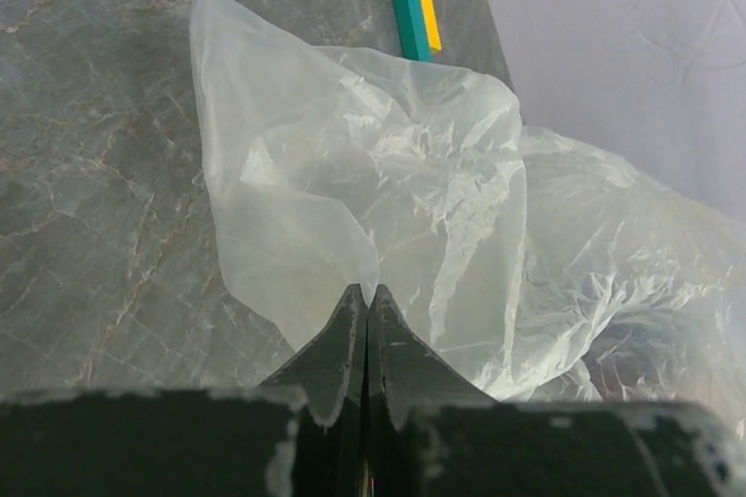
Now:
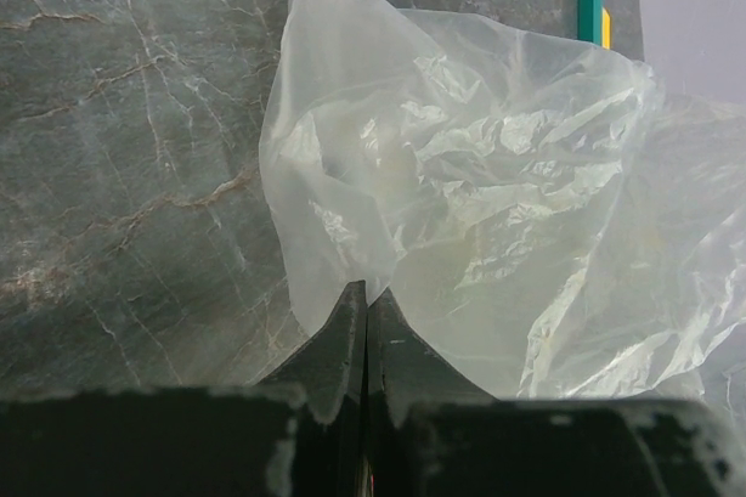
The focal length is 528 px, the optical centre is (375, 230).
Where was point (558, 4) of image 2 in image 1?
[365, 12]
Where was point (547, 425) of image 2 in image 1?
on the gripper
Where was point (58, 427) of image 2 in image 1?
on the gripper
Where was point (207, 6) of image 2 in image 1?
out of view
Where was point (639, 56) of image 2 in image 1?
[481, 0]
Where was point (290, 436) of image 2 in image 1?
on the gripper
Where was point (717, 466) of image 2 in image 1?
on the gripper
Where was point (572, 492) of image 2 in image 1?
on the gripper
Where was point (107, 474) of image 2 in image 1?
on the gripper
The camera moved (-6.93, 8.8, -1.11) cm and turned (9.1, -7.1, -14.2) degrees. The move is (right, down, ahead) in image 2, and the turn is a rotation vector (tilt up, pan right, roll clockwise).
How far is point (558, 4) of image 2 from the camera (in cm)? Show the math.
In image 1: (365, 12)
Lens distortion: small
Without the rotation = (365, 12) rotated by (-9.1, 7.1, 14.2) degrees = (471, 114)
Parallax in y = 114 − 4 = 110 px
Pixels from centre = 114 − 230 = -116 px
Depth = (focal length × move down − pixels from centre × move ahead) / parallax = (528 × 8.8 − (-116) × (-1.11)) / 110 = (4646.4 − 128.76) / 110 = 4517.64 / 110 = 41.1 cm
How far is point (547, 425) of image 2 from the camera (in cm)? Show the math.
In image 1: it moves with the camera, so can't triangulate
Depth ≈ 3.2 cm
